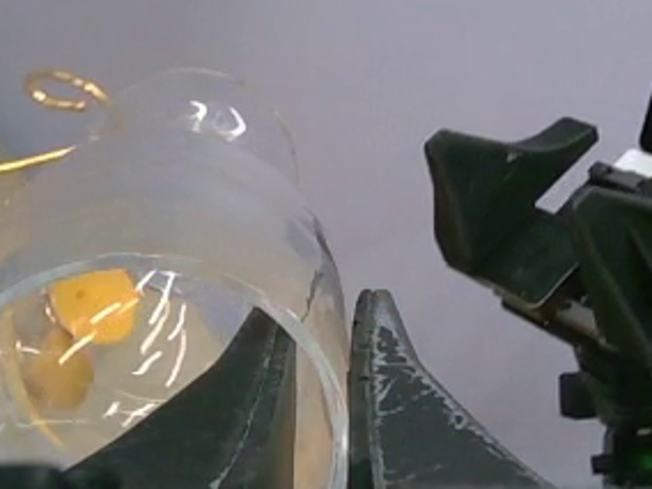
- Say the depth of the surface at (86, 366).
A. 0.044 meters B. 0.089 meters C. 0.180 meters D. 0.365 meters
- C.
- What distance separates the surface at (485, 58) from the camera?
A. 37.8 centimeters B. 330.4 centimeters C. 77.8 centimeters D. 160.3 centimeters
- C.
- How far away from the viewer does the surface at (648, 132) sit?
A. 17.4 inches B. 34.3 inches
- A.
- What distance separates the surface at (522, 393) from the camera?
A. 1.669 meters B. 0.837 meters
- B.
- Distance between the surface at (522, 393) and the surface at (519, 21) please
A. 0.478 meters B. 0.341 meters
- B.
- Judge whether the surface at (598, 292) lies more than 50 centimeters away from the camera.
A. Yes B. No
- B.
